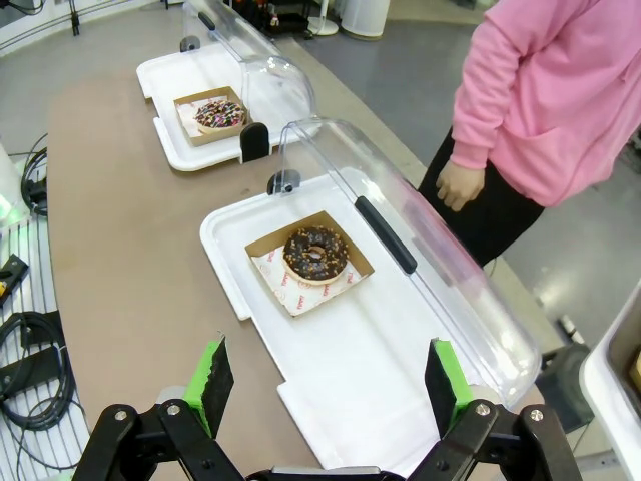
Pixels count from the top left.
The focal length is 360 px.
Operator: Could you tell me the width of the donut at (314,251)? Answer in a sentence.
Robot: Measured across, the donut at (314,251) comes to 0.09 meters.
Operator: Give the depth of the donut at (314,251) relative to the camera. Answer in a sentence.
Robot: From where the picture was taken, the donut at (314,251) is about 0.53 meters away.
